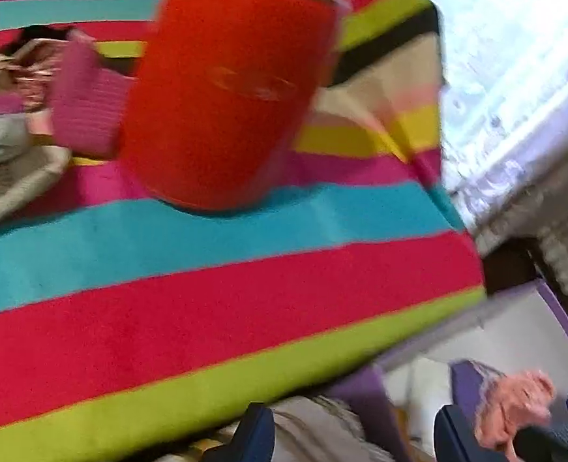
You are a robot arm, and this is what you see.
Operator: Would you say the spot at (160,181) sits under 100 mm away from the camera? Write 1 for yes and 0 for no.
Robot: 0
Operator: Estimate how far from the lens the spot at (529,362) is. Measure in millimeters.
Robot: approximately 418 mm
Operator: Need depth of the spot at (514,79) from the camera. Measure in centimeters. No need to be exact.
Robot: approximately 97 cm
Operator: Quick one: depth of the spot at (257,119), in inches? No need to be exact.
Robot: approximately 9 in
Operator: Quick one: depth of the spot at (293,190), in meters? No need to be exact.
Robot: approximately 0.33 m
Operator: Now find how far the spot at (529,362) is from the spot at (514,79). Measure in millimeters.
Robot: approximately 897 mm
